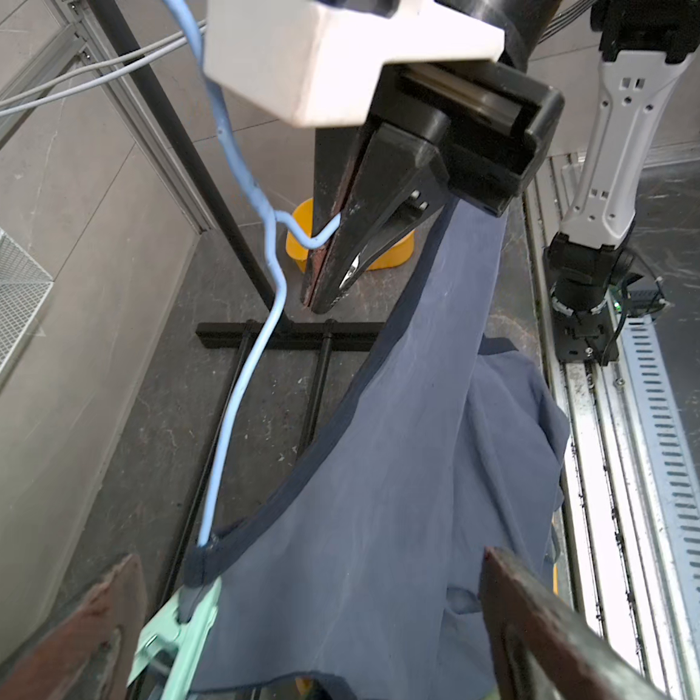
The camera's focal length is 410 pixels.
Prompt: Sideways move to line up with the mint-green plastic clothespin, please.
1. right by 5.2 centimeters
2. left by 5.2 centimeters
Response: 2

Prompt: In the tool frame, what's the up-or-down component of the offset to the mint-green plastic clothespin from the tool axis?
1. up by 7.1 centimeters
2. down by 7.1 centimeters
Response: 2

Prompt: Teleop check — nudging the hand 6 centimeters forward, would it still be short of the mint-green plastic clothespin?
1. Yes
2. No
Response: 2

